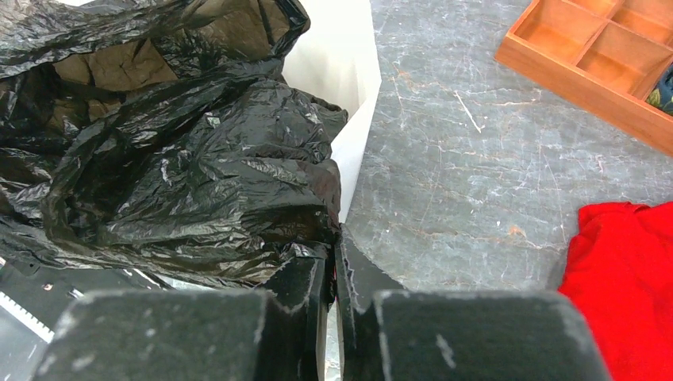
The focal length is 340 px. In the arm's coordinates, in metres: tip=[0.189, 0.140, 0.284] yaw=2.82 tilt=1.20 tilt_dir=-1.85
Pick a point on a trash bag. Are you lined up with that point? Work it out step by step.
Trash bag: at (169, 172)
Where the gripper would land if lowered vertically: (331, 230)
Error right in the picture ≈ -0.058 m
Error up in the picture ≈ 0.017 m
Picture right, in the arm's axes = (cos(yaw), sin(yaw)) = (cos(2.82), sin(2.82)) = (-0.949, 0.316)
Picture up, in the arm's axes = (-sin(yaw), cos(yaw)) = (-0.316, -0.949)
Move = error right * picture right + error up * picture up = -0.058 * (-0.949, 0.316) + 0.017 * (-0.316, -0.949) = (0.050, -0.034) m
New position = tip + move = (0.189, 0.140) + (0.050, -0.034) = (0.239, 0.106) m
Distance to move = sqrt(0.050^2 + (-0.034)^2) = 0.060 m
Lined up (within 0.02 m)? 0.060 >= 0.02, so no
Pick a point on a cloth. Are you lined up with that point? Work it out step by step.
Cloth: at (617, 279)
Where the gripper would land if lowered vertically: (331, 230)
Error right in the picture ≈ 0.261 m
Error up in the picture ≈ -0.012 m
Picture right, in the arm's axes = (cos(yaw), sin(yaw)) = (cos(2.82), sin(2.82)) = (-0.949, 0.316)
Picture up, in the arm's axes = (-sin(yaw), cos(yaw)) = (-0.316, -0.949)
Move = error right * picture right + error up * picture up = 0.261 * (-0.949, 0.316) + (-0.012) * (-0.316, -0.949) = (-0.244, 0.094) m
New position = tip + move = (0.189, 0.140) + (-0.244, 0.094) = (-0.055, 0.234) m
Distance to move = sqrt((-0.244)^2 + 0.094^2) = 0.261 m
Lined up (within 0.02 m)? 0.261 >= 0.02, so no
